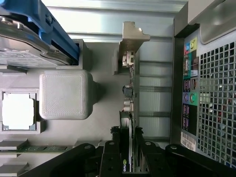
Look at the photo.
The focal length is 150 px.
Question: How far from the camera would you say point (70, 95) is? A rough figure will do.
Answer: 8 cm.

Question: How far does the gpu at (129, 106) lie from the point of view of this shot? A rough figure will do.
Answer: 15 cm.

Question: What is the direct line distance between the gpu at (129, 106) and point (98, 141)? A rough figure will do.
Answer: 10 cm.

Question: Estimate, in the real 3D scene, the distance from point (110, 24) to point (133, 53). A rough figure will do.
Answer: 10 cm.

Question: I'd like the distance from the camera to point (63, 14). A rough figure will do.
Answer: 22 cm.

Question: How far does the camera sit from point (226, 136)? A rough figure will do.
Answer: 13 cm.

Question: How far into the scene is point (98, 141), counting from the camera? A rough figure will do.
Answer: 22 cm.

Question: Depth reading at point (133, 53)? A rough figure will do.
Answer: 15 cm.

